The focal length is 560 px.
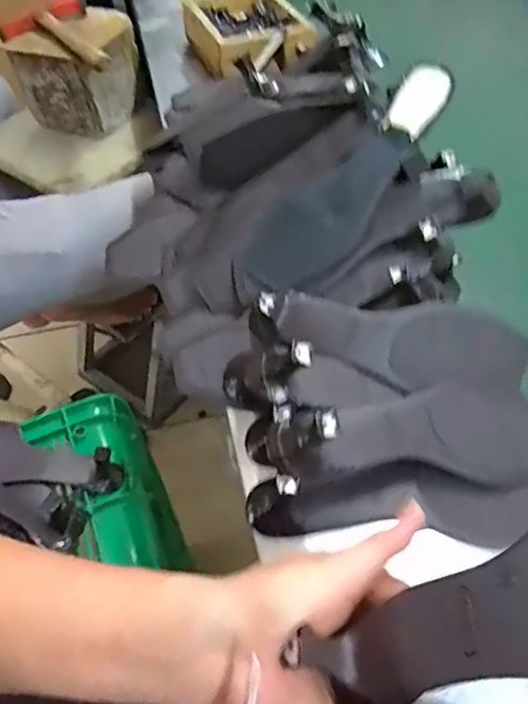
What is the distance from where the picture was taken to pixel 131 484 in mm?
688

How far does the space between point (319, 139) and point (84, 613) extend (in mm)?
425

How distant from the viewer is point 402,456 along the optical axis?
1.335 feet

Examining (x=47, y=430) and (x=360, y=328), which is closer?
(x=360, y=328)

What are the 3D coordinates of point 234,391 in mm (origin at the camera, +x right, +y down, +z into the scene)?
(-25, 34, 479)

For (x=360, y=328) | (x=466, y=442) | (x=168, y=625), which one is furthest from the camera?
(x=360, y=328)

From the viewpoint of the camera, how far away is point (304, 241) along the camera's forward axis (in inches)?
19.14

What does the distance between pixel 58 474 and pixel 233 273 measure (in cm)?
34.5

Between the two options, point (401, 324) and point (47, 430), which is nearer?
point (401, 324)

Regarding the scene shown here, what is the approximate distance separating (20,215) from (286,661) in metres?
0.662

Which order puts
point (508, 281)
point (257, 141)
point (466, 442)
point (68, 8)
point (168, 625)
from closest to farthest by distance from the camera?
point (168, 625), point (466, 442), point (257, 141), point (508, 281), point (68, 8)

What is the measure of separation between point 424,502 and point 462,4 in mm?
1048

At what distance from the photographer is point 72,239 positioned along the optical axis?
0.714 meters

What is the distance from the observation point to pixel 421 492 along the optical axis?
41.2 cm

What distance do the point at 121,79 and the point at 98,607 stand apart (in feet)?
2.777

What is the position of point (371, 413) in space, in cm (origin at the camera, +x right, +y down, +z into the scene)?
(8.1, 4.7, 42.0)

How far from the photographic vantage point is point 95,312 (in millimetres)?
1089

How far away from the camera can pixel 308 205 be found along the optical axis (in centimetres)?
49.5

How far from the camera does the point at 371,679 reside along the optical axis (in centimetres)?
24.2

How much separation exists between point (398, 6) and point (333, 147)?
736 mm

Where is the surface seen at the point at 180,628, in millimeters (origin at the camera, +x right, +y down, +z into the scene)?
(-38, 128, 257)

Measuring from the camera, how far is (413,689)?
0.743 feet

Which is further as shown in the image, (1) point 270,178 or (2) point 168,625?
(1) point 270,178
